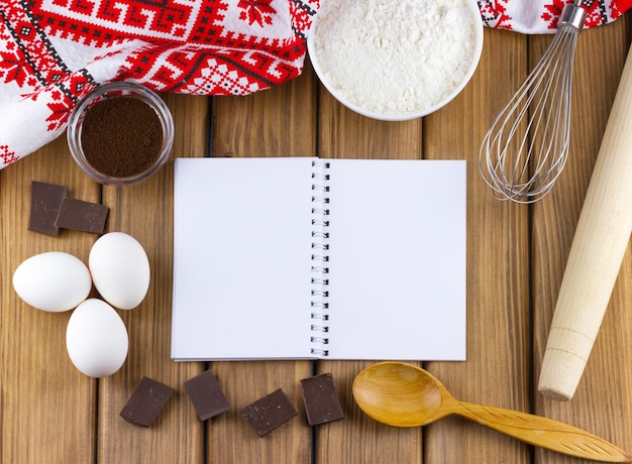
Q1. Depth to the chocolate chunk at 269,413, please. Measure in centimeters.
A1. ~81.0 cm.

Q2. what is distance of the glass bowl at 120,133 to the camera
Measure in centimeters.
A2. ~80.7 cm.

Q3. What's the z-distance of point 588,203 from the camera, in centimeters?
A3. ~80.8 cm.

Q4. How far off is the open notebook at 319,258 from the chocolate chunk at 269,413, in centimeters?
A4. ~12.0 cm.

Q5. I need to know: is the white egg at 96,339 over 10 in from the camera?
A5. Yes.

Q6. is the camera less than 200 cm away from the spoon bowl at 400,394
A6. Yes.

